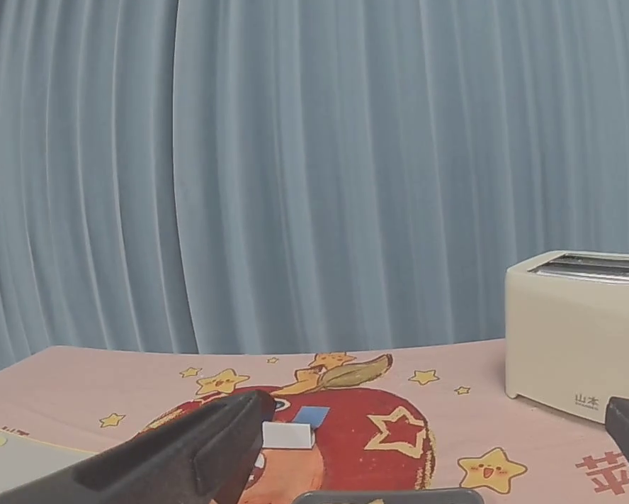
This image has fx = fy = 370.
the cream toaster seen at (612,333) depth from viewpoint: 25.1 centimetres
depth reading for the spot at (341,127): 104.6 centimetres
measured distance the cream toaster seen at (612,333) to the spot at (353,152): 88.4 centimetres
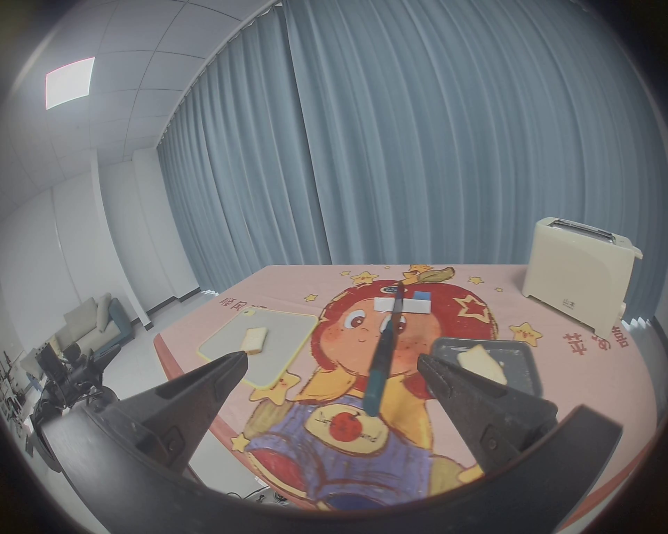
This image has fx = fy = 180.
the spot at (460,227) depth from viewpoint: 81.7 centimetres
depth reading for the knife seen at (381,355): 19.8 centimetres
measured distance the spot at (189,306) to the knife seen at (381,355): 341.0 centimetres
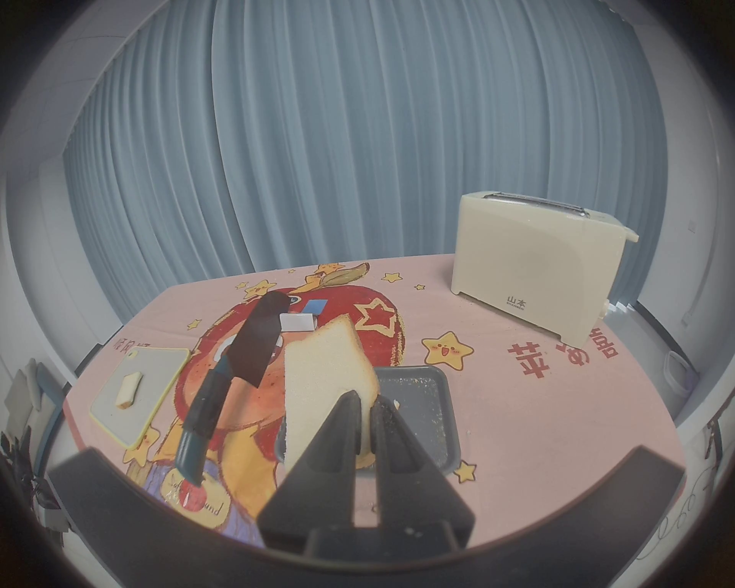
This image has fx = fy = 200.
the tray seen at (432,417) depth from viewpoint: 16.0 centimetres
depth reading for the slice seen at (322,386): 9.4 centimetres
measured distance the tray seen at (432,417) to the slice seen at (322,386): 12.5 centimetres
